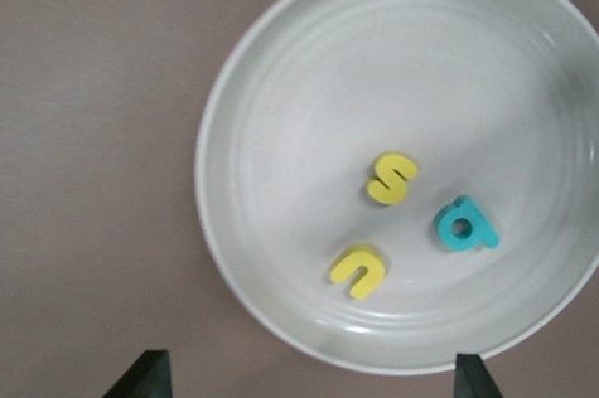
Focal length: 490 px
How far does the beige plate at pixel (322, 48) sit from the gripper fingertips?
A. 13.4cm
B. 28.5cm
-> A
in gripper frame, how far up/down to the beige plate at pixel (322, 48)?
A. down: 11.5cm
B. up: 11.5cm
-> B
